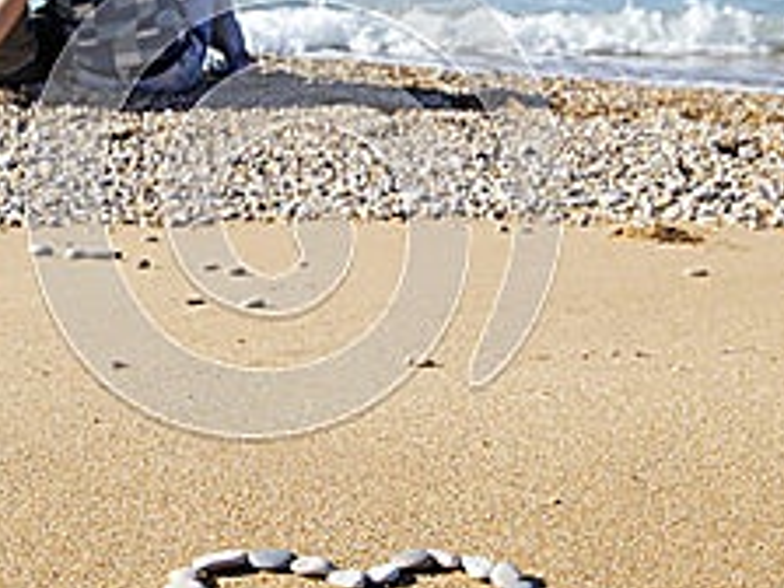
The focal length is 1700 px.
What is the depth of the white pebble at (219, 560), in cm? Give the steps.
Edge pixels: (191, 566), (248, 557)
Real size ≈ 9.9 cm
Size in pixels = √((248 - 191)² + (566 - 557)²) = 58 px
Distance = focal length × real size / size in pixels = 1700 × 9.9 / 58 = 290.2 cm
